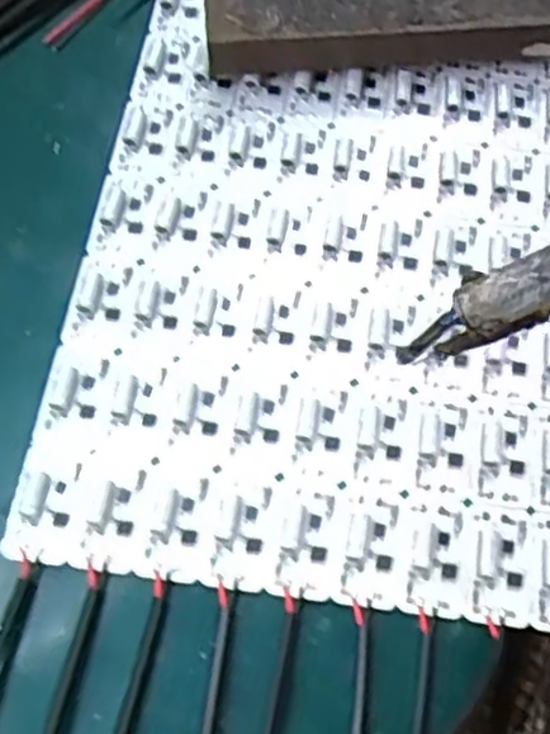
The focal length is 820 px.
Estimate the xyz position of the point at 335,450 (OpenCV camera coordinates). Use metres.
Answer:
(0.019, 0.027, 0.265)

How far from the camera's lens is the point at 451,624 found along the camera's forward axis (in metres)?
0.245

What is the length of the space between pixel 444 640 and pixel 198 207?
0.556 ft

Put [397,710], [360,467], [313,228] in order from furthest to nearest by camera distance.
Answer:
[313,228] > [360,467] > [397,710]

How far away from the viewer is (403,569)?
0.251 meters

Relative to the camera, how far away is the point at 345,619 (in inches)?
9.71

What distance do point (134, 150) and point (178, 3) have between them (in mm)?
75

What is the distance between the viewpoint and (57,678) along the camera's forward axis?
242 millimetres

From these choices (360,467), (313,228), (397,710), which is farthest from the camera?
(313,228)

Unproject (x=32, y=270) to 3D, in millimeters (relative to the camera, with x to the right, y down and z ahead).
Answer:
(-85, -34, 292)

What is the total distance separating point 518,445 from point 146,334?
13.0 centimetres

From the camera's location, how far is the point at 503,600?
247mm

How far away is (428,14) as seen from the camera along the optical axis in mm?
304

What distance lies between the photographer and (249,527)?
10.07 inches

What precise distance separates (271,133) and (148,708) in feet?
0.668

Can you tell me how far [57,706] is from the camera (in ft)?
0.787

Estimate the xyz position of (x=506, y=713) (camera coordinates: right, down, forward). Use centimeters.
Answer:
(8.9, 13.3, 31.7)

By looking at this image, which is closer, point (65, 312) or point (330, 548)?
point (330, 548)

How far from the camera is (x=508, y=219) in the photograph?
0.980 ft

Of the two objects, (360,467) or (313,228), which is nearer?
(360,467)

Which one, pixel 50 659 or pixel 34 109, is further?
pixel 34 109

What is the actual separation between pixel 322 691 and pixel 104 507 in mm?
85
